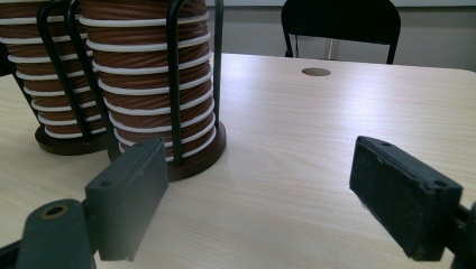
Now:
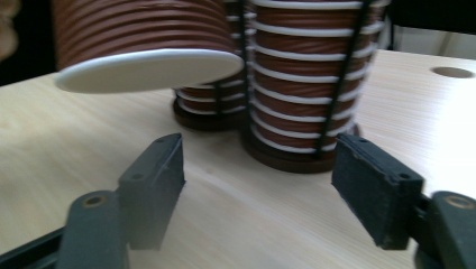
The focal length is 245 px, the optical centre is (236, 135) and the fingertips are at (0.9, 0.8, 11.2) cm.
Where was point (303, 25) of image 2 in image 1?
[126, 41]
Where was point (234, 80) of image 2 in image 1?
[91, 100]
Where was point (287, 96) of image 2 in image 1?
[133, 110]
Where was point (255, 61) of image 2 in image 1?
[100, 79]
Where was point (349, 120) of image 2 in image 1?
[205, 126]
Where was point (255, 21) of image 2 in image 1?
[88, 41]
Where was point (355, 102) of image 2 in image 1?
[204, 108]
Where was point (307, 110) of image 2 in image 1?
[154, 121]
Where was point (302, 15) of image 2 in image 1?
[120, 32]
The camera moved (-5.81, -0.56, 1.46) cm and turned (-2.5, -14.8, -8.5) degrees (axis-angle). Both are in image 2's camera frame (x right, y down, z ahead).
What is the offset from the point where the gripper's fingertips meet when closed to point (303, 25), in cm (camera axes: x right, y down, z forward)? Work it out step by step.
In image 1: (126, 41)
Lens distortion: small
With the camera's turn undone = (126, 41) rotated by (2.5, 14.8, 8.5) degrees = (209, 26)
Shift in x = 209 - 303 = -94 px
Pixels from centre = 209 - 236 = -27 px
Depth = (focal length · move right - pixels from centre · move ahead) / shift = (245 · (-5.81) - (-27) · 1.46) / (-94) = (-1423.45 - (-39.42)) / (-94) = -1384.03 / (-94) = 14.7 cm
Right of the camera = (x - centre x) · depth / focal length = (303 - 236) · 14.7 / 245 = 4.0 cm
Down from the camera = (y - centre y) · depth / focal length = (25 - 135) · 14.7 / 245 = -6.6 cm
Offset = (right, down, depth) - fingertips = (4.0, -6.6, 14.7) - (0.9, 0.8, 11.2) = (3.1, -7.4, 3.5) cm
Between the fingers? no
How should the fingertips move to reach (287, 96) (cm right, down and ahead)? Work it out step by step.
In image 1: (133, 110)
Lens distortion: small
With the camera's turn undone = (133, 110) rotated by (2.5, 14.8, 8.5) degrees = (206, 92)
Shift in x = 206 - 287 = -81 px
Pixels from centre = 206 - 236 = -30 px
Depth = (focal length · move right - pixels from centre · move ahead) / shift = (245 · (-5.81) - (-30) · 1.46) / (-81) = (-1423.45 - (-43.8)) / (-81) = -1379.65 / (-81) = 17.0 cm
Right of the camera = (x - centre x) · depth / focal length = (287 - 236) · 17.0 / 245 = 3.5 cm
Down from the camera = (y - centre y) · depth / focal length = (96 - 135) · 17.0 / 245 = -2.7 cm
Offset = (right, down, depth) - fingertips = (3.5, -2.7, 17.0) - (0.9, 0.8, 11.2) = (2.6, -3.5, 5.8) cm
Between the fingers? no
